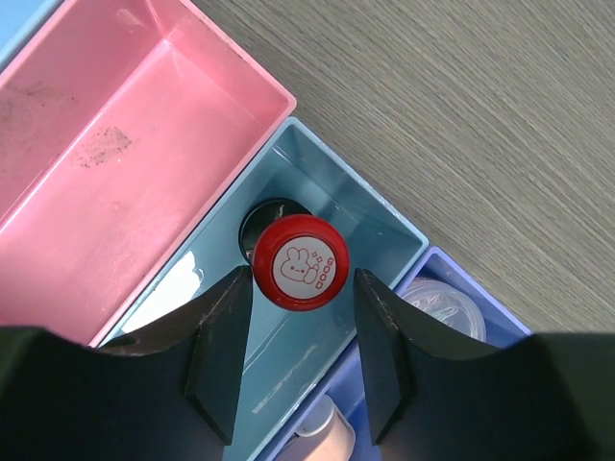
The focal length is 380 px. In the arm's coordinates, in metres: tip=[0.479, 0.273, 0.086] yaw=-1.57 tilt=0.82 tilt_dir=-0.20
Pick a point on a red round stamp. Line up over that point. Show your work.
Red round stamp: at (299, 262)
Going straight down, the gripper lands at: (301, 275)
Gap right in the image ≈ -0.004 m
Gap up in the image ≈ 0.008 m
Image right, in the arm's axes = (cos(yaw), sin(yaw)) = (cos(-1.57), sin(-1.57)) = (0.001, -1.000)
Image up, in the arm's axes = (-sin(yaw), cos(yaw)) = (1.000, 0.001)
Move = gap right * image right + gap up * image up = -0.004 * (0.001, -1.000) + 0.008 * (1.000, 0.001) = (0.008, 0.004) m
Goal = tip + move = (0.479, 0.273) + (0.008, 0.004) = (0.487, 0.277) m
Distance to move = sqrt(0.008^2 + 0.004^2) = 0.009 m
Lined up already (within 0.02 m)? 0.009 < 0.02, so yes
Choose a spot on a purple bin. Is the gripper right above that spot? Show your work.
Purple bin: at (504, 331)
Going straight down, the gripper lands at: (301, 275)
Gap right in the image ≈ 0.097 m
Gap up in the image ≈ -0.030 m
Image right, in the arm's axes = (cos(yaw), sin(yaw)) = (cos(-1.57), sin(-1.57)) = (0.001, -1.000)
Image up, in the arm's axes = (-sin(yaw), cos(yaw)) = (1.000, 0.001)
Move = gap right * image right + gap up * image up = 0.097 * (0.001, -1.000) + (-0.030) * (1.000, 0.001) = (-0.030, -0.097) m
Goal = tip + move = (0.479, 0.273) + (-0.030, -0.097) = (0.449, 0.176) m
Distance to move = sqrt((-0.030)^2 + (-0.097)^2) = 0.102 m
Lined up (within 0.02 m)? 0.102 >= 0.02, so no
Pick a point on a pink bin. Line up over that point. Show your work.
Pink bin: at (125, 144)
Going straight down, the gripper lands at: (301, 275)
Gap right in the image ≈ -0.079 m
Gap up in the image ≈ 0.057 m
Image right, in the arm's axes = (cos(yaw), sin(yaw)) = (cos(-1.57), sin(-1.57)) = (0.001, -1.000)
Image up, in the arm's axes = (-sin(yaw), cos(yaw)) = (1.000, 0.001)
Move = gap right * image right + gap up * image up = -0.079 * (0.001, -1.000) + 0.057 * (1.000, 0.001) = (0.057, 0.079) m
Goal = tip + move = (0.479, 0.273) + (0.057, 0.079) = (0.536, 0.352) m
Distance to move = sqrt(0.057^2 + 0.079^2) = 0.097 m
Lined up already (within 0.02 m)? 0.097 >= 0.02, so no
